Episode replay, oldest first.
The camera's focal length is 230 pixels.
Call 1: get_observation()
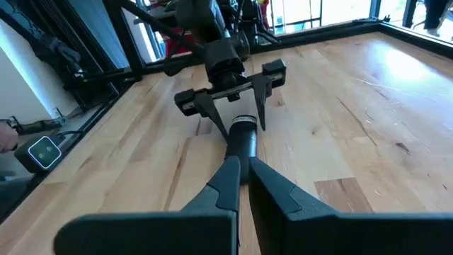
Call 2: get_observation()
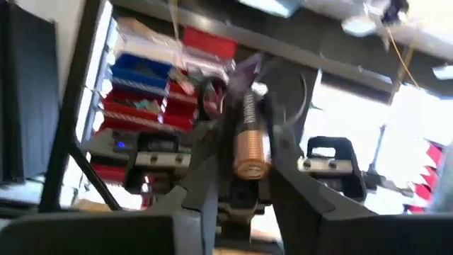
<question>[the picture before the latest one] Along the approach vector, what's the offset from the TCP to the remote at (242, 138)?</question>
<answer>Around 8 inches forward.</answer>
